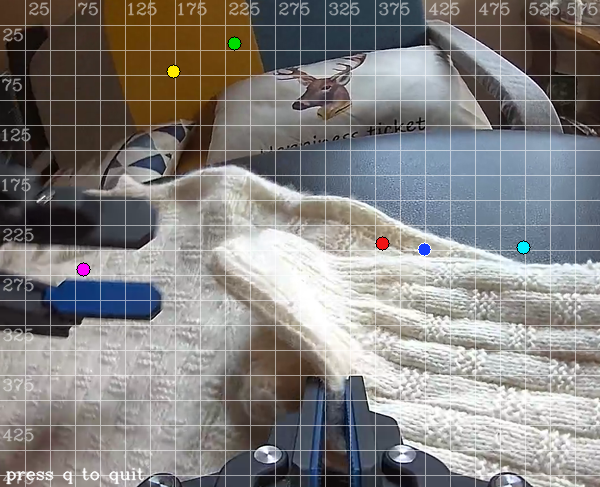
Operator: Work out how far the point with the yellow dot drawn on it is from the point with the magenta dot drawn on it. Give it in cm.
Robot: 67.1 cm
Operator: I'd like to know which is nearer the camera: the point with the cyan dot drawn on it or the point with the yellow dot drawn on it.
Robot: The point with the cyan dot drawn on it
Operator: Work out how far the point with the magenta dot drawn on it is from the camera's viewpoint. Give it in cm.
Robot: 25.1 cm
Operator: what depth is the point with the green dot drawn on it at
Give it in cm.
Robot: 69.3 cm
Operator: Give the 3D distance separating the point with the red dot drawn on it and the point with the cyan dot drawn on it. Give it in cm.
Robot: 8.5 cm
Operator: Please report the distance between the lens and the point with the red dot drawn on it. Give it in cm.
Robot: 18.4 cm
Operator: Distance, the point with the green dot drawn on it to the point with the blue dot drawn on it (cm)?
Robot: 73.1 cm
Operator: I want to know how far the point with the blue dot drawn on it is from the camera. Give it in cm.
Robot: 17.0 cm
